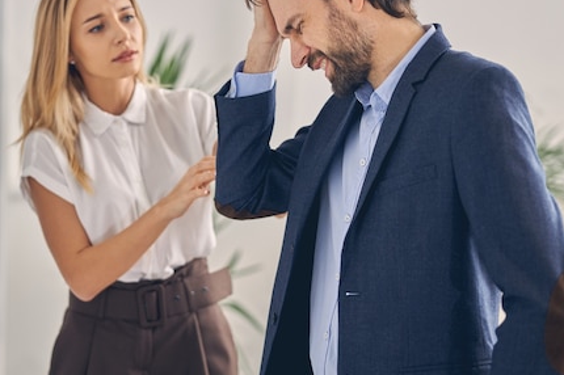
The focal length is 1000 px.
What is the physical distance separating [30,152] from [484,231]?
124 cm

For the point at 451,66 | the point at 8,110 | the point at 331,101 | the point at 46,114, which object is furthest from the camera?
the point at 8,110

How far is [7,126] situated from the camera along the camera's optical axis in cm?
374

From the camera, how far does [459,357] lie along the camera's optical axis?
1.47 metres

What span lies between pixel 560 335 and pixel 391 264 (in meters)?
0.26

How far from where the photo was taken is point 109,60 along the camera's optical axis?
7.52ft

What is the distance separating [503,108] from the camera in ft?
4.47

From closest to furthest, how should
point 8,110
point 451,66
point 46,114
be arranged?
1. point 451,66
2. point 46,114
3. point 8,110

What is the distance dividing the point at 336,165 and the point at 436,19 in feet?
8.88

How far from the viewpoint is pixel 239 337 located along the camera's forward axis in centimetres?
428

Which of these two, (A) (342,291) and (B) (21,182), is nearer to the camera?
(A) (342,291)

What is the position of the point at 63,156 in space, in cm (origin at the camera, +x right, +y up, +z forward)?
(-50, 7, 226)

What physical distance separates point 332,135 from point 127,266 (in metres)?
0.70

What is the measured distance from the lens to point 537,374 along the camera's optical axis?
1.33 m

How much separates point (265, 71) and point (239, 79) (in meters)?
0.05

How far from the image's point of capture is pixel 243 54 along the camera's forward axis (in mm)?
4134

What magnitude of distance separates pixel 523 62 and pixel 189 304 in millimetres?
2614

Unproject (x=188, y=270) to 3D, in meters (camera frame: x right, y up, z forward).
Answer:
(-0.22, -0.19, 2.33)

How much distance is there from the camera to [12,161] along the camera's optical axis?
4077 mm

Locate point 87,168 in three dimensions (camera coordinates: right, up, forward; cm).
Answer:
(-45, 4, 229)

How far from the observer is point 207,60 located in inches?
163

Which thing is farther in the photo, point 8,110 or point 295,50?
point 8,110

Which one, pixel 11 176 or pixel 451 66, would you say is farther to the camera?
pixel 11 176
